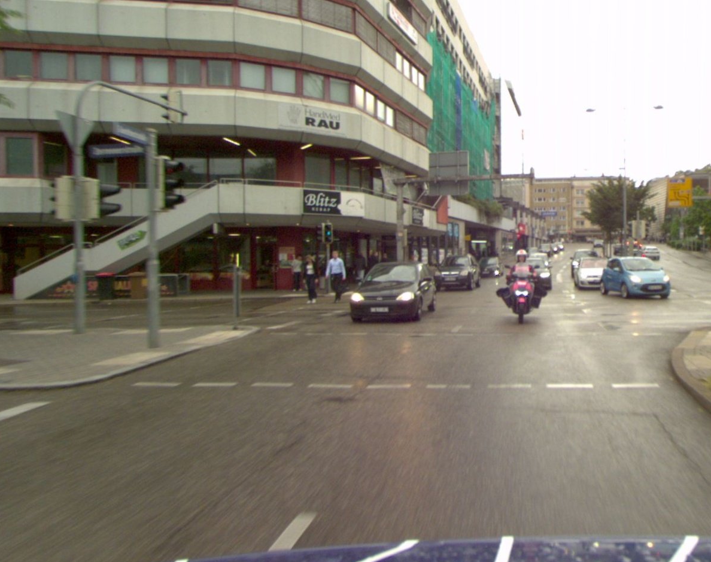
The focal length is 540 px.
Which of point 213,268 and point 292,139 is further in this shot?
point 213,268

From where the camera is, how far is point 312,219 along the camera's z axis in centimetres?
2561

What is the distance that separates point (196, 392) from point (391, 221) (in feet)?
73.4

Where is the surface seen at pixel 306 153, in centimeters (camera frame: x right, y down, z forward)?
(-197, -608, 2739)

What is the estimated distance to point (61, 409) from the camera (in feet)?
24.0

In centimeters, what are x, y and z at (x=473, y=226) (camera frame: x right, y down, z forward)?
(1425, -645, 6359)

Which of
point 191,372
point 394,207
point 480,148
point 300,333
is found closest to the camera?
point 191,372

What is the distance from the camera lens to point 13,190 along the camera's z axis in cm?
2571

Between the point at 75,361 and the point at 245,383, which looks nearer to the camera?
the point at 245,383

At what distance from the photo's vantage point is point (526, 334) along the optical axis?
1077cm

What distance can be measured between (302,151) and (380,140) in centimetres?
379

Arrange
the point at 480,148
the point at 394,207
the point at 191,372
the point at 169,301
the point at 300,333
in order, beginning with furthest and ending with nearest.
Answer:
the point at 480,148 → the point at 394,207 → the point at 169,301 → the point at 300,333 → the point at 191,372

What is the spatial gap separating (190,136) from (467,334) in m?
18.0

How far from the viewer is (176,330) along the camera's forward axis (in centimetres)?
1434

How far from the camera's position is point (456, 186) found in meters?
27.3

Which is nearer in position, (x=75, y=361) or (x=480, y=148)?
(x=75, y=361)

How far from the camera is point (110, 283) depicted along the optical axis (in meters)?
24.9

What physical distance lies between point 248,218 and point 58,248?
9544mm

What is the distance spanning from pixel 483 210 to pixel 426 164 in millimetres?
23591

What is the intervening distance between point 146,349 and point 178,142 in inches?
729

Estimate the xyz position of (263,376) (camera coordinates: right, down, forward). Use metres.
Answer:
(-1.14, 1.32, 8.30)

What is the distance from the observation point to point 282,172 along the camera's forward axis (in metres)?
27.3

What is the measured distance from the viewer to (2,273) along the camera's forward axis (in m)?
29.6
